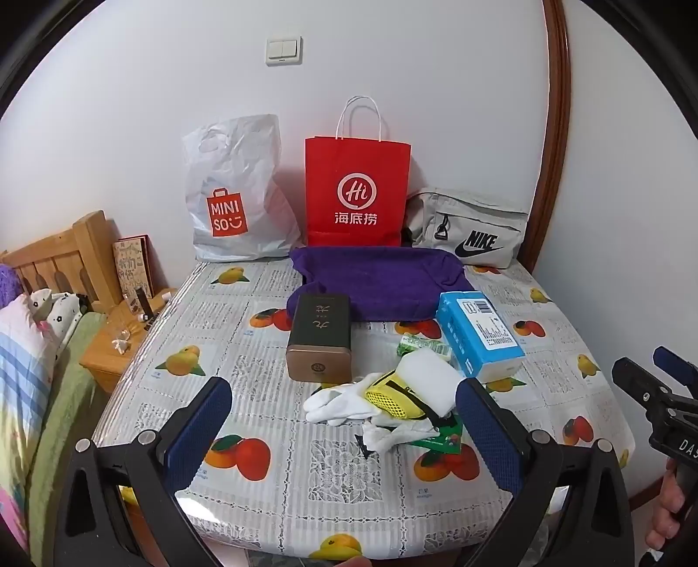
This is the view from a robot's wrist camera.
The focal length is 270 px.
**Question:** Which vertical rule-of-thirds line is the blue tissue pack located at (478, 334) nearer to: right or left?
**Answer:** right

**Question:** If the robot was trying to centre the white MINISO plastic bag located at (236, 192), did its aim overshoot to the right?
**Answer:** yes

